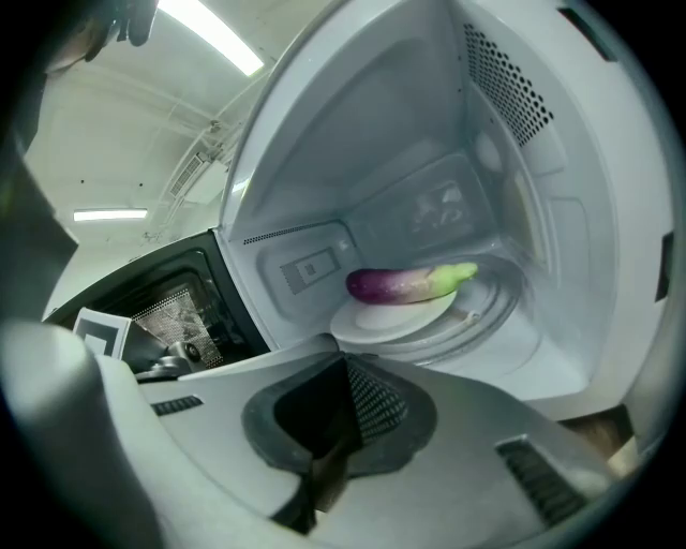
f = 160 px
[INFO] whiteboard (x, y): Not in view.
[INFO] depth of the white plate at pixel (387, 317): 15 centimetres.
[INFO] the purple eggplant depth estimate: 15 centimetres.
